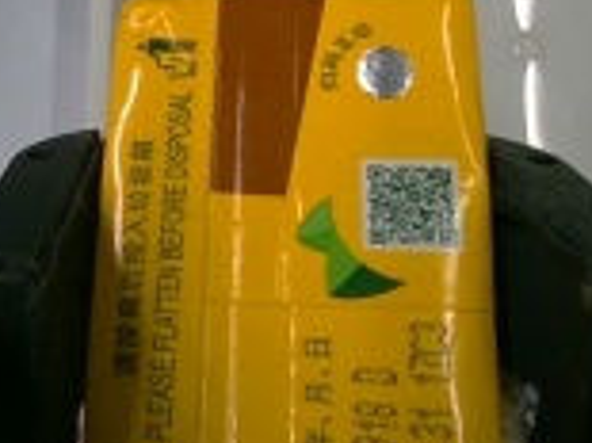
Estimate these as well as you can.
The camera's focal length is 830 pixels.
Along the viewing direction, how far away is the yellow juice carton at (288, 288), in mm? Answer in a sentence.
Along the camera's viewing axis, the yellow juice carton at (288, 288) is 74 mm out.
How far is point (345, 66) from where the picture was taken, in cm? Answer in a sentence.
In this image, the depth of point (345, 66) is roughly 7.8 cm.
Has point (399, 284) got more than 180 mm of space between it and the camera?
no
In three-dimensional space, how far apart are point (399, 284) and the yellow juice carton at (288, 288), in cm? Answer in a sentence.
Point (399, 284) and the yellow juice carton at (288, 288) sit about 1.0 cm from each other.
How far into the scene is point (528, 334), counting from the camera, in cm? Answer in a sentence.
Looking through the camera, point (528, 334) is about 8.1 cm away.
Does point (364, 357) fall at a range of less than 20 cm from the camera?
yes
